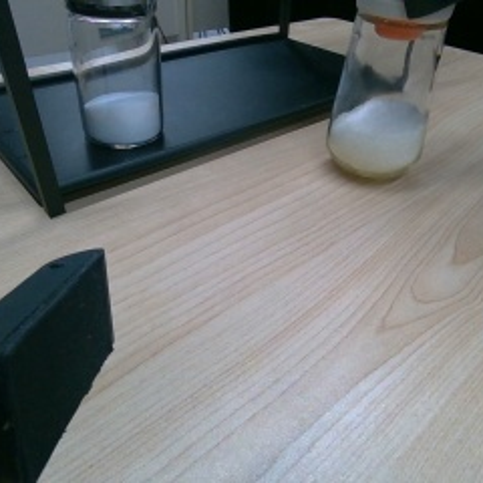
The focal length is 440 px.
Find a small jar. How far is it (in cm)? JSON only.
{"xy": [113, 37], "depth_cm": 27.6}
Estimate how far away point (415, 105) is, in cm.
27.9
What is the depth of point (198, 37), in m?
1.789
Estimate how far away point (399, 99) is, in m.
0.277
